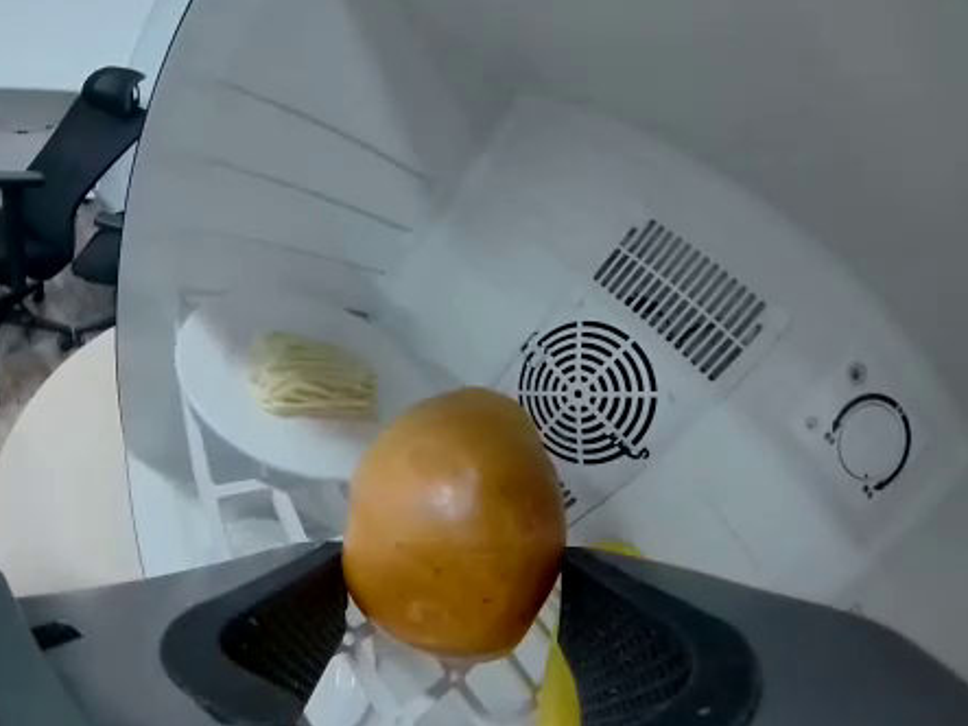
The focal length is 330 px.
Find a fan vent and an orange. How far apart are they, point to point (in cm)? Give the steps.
Fan vent: pixel (584, 390), depth: about 17.1 cm
Orange: pixel (451, 521), depth: about 7.3 cm
Difference in the image plane: about 7.8 cm
Depth difference = 17.1 - 7.3 = 9.8 cm
Total distance = sqrt(difference in the image plane^2 + depth difference^2) = sqrt(7.8^2 + 9.8^2) = 12.5 cm
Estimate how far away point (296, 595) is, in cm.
6.1
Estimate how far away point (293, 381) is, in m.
0.157
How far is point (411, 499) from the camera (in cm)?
7.6
